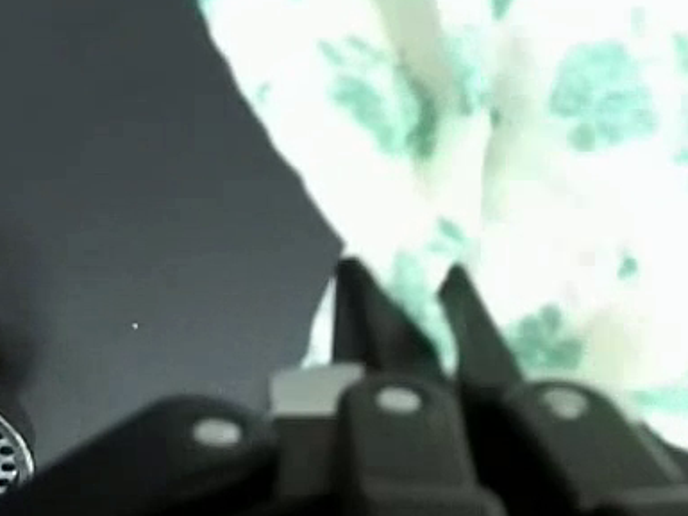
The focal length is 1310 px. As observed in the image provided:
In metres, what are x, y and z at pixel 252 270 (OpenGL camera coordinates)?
(-0.034, -0.004, -0.481)

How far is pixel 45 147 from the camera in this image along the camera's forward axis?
435 millimetres

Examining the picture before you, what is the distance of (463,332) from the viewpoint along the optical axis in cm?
15.0

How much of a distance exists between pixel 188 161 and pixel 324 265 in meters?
0.068

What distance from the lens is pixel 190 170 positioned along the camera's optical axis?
17.66 inches

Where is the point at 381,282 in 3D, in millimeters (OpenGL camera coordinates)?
(4, -3, -159)

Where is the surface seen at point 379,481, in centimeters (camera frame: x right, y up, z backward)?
(0.3, -1.9, -11.1)

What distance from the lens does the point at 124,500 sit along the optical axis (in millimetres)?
109

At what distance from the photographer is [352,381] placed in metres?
0.135

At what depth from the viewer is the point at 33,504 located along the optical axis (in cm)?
10.8

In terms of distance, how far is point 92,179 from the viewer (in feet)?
1.464

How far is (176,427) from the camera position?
120 millimetres

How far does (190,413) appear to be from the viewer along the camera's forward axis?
12.3cm
